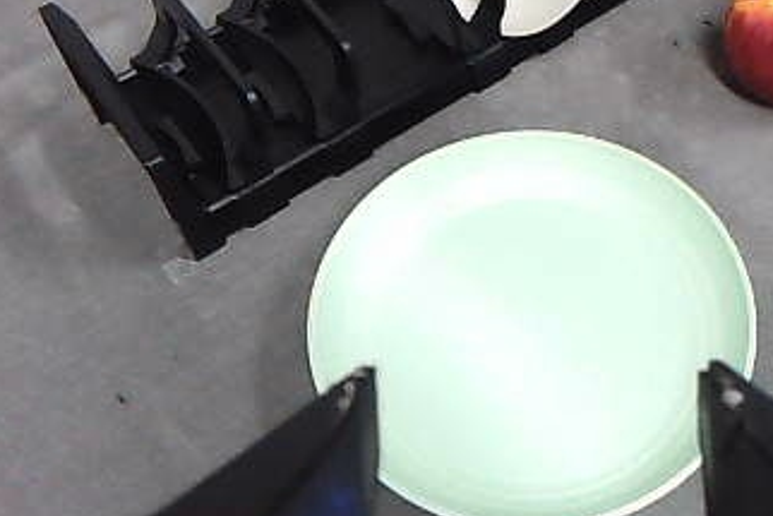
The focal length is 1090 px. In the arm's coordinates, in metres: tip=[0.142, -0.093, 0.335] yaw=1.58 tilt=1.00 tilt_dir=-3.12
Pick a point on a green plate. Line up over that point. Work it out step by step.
Green plate: at (529, 322)
Spot straight below the gripper: below the image
Error right in the image ≈ -0.011 m
Error up in the image ≈ 0.195 m
Image right, in the arm's axes = (cos(yaw), sin(yaw)) = (cos(1.58), sin(1.58)) = (-0.009, 1.000)
Image up, in the arm's axes = (-sin(yaw), cos(yaw)) = (-1.000, -0.009)
Move = error right × image right + error up × image up = -0.011 × (-0.009, 1.000) + 0.195 × (-1.000, -0.009) = (-0.195, -0.013) m
New position = tip + move = (0.142, -0.093) + (-0.195, -0.013) = (-0.053, -0.106) m
Length of the move = √((-0.195)² + (-0.013)²) = 0.195 m
Lined up before the move (within 0.02 m)? 0.195 ≥ 0.02, so no
